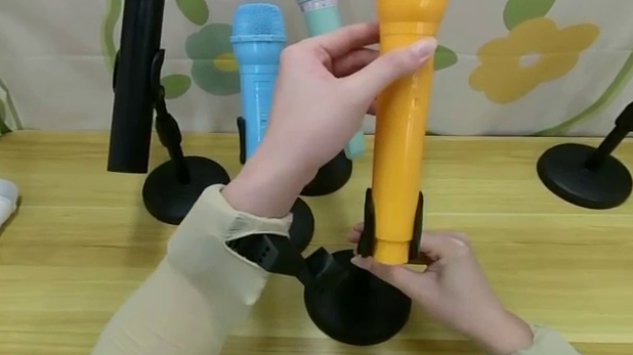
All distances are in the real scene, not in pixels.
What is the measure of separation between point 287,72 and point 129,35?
7.78 inches

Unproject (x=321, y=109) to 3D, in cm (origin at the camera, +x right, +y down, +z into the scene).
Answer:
(0.3, -4.5, 28.0)

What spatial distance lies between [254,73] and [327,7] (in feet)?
0.367

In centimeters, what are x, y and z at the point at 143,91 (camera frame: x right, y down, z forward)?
(-15.7, -8.6, 41.8)

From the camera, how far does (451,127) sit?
0.699 m

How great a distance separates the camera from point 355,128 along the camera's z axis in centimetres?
28.8

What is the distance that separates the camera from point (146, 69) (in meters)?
0.418

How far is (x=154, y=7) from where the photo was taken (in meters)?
0.420

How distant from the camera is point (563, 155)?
0.678 m

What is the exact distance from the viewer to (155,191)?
0.591 metres

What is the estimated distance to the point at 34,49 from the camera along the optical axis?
58.1cm

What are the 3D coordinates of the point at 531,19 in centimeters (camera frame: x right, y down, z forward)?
(24.8, -20.4, 55.5)

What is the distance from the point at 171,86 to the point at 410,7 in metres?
0.408

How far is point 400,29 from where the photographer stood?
0.957 ft

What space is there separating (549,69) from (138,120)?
0.514 metres

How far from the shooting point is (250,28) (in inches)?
14.88

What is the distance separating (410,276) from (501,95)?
1.172 feet
